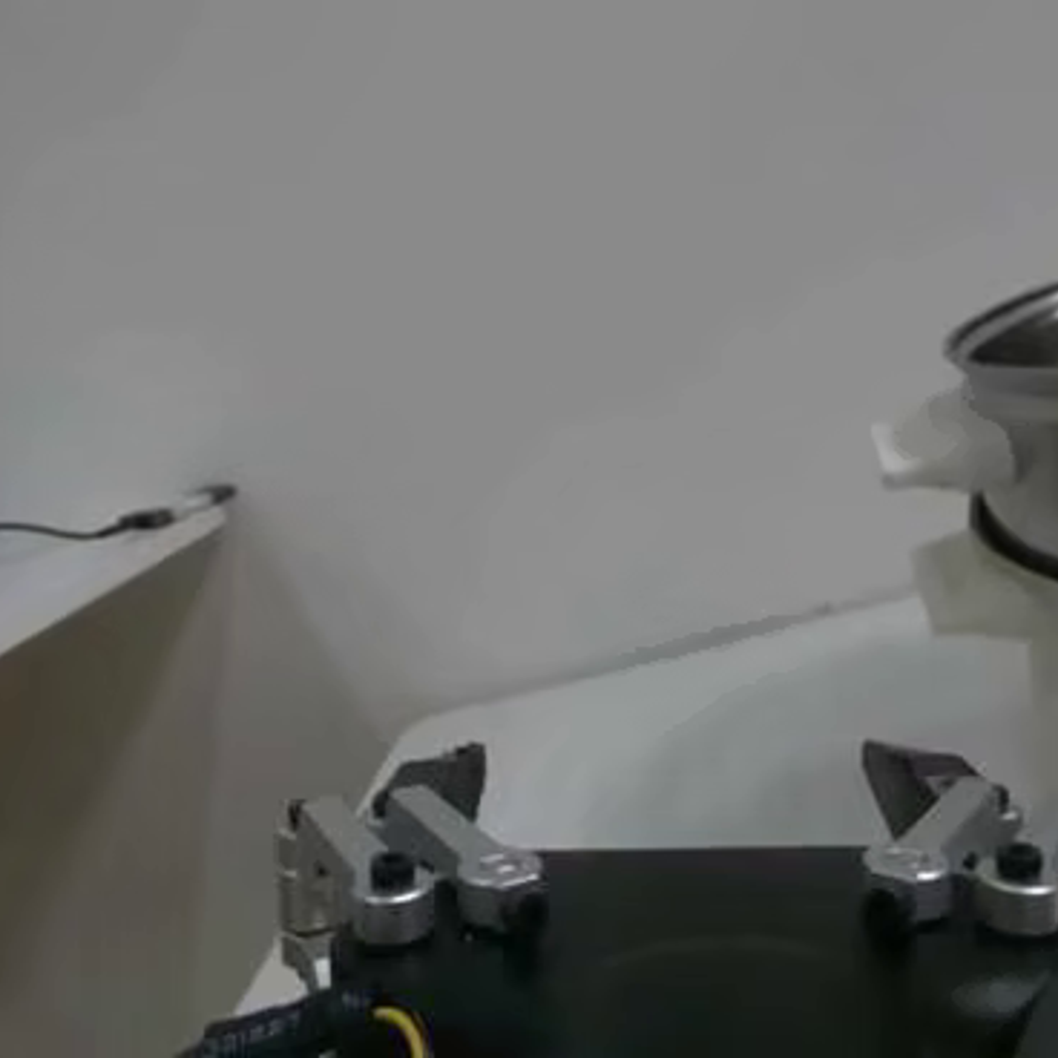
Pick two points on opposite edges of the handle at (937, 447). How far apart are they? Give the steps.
True span ≈ 4.2 cm
Opposite edges: (881, 463), (1000, 431)
Apparent span = √((1000 - 881)² + (463 - 431)²) = 123 px
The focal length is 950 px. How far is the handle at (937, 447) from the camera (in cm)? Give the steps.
Distance = focal length · true span / apparent span = 950 · 4.2 / 123 = 32.4 cm
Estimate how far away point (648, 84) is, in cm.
62.1
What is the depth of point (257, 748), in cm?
80.4
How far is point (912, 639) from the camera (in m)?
0.639
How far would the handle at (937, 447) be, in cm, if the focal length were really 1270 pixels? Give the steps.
Distance = focal length · true span / apparent span = 1270 · 4.2 / 123 = 43.4 cm
